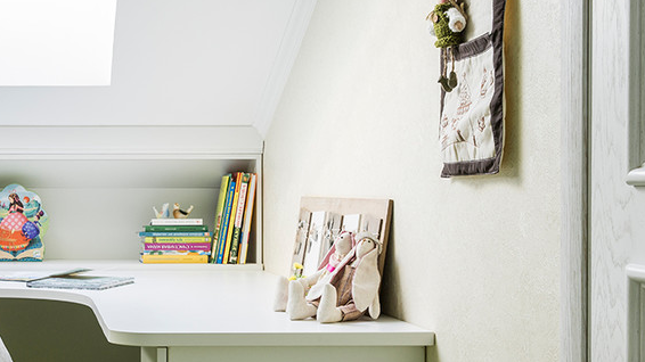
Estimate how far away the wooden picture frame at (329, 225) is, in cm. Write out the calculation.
Opposite edges: (294, 236), (389, 236)
Actual size ≈ 21.7 cm
Apparent size = 389 - 294 = 95 px
Focal length ≈ 890 px
Depth = focal length * actual size / apparent size = 890 * 21.7 / 95 = 203.3 cm
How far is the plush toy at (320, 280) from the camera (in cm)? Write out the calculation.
Opposite edges: (339, 233), (338, 321)
Actual size ≈ 18.1 cm
Apparent size = sqrt((339 - 338)^2 + (321 - 233)^2) = 88 px
Depth = focal length * actual size / apparent size = 890 * 18.1 / 88 = 183.1 cm
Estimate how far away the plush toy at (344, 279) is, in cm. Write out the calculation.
Opposite edges: (358, 237), (357, 318)
Actual size ≈ 15.8 cm
Apparent size = sqrt((358 - 357)^2 + (318 - 237)^2) = 81 px
Depth = focal length * actual size / apparent size = 890 * 15.8 / 81 = 173.6 cm
